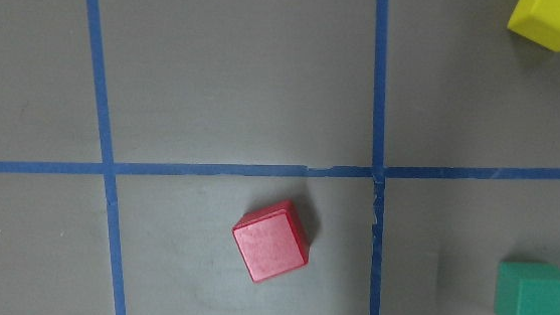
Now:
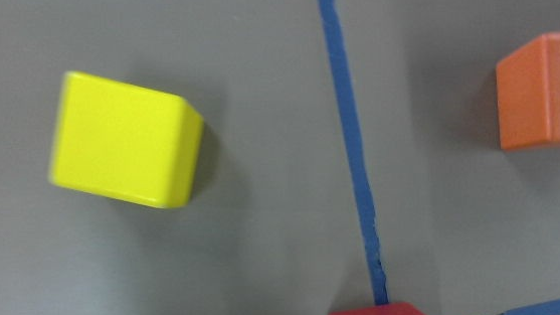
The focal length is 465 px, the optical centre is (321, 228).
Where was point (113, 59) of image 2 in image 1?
out of view
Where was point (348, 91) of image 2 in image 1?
out of view
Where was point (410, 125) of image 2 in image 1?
out of view
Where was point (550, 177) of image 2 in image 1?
out of view
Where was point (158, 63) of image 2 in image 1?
out of view
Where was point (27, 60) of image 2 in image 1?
out of view
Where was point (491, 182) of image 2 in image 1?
out of view
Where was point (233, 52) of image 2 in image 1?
out of view
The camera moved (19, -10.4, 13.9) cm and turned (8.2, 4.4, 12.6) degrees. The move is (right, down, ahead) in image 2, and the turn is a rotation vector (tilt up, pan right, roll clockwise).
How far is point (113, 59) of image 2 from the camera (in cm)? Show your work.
In image 1: out of view, so can't triangulate
Depth ≈ 26.2 cm
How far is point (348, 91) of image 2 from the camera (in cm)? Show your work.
In image 1: out of view, so can't triangulate
Depth ≈ 27.5 cm
